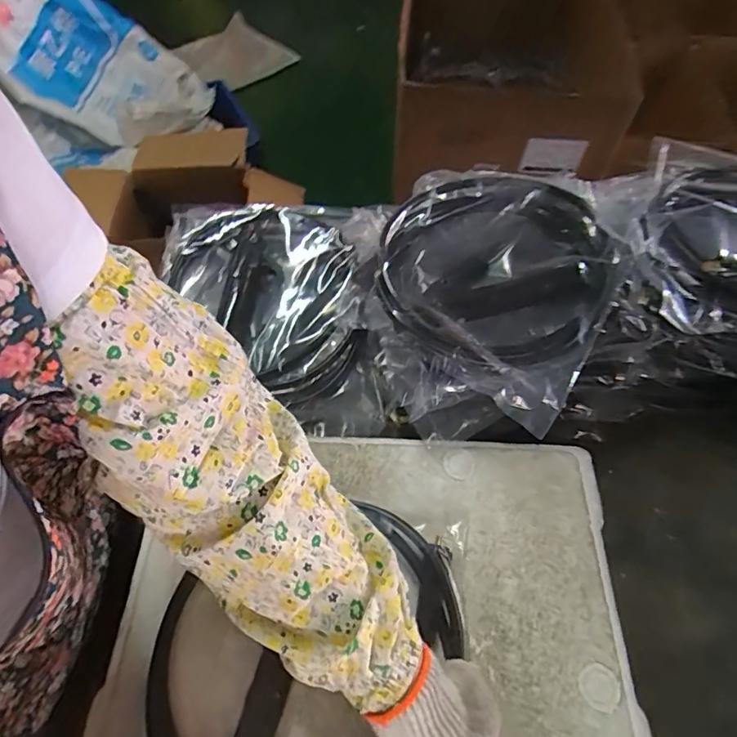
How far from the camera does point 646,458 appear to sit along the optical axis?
51.7 cm

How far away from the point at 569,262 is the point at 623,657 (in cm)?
33.7

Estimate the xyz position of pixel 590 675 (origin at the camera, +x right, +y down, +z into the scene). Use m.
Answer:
(0.168, 0.232, 0.376)

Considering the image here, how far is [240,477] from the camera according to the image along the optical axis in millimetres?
266

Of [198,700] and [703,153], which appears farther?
[703,153]

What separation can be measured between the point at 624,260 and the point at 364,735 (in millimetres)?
454

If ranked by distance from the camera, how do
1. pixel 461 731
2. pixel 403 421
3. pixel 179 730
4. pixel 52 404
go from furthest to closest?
pixel 403 421 > pixel 179 730 > pixel 461 731 > pixel 52 404

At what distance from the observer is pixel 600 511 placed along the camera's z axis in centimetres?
44.8

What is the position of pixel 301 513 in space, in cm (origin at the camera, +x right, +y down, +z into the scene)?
(-3.8, 8.3, 28.3)

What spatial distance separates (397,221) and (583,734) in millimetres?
442

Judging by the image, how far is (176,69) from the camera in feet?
5.779

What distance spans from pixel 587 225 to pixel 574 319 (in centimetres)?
12.4

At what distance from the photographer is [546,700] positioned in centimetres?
36.8

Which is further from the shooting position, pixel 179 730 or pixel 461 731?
pixel 179 730

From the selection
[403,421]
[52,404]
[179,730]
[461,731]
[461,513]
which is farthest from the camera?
[403,421]

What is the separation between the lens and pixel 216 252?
56.6 cm

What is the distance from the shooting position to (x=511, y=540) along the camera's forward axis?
426mm

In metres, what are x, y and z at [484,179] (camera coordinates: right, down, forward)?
(0.120, -0.197, 0.516)

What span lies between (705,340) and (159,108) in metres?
1.914

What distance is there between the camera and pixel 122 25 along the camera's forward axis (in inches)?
66.89

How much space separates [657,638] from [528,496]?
181 mm

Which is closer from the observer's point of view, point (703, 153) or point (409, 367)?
point (409, 367)

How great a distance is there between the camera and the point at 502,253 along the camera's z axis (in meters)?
0.503
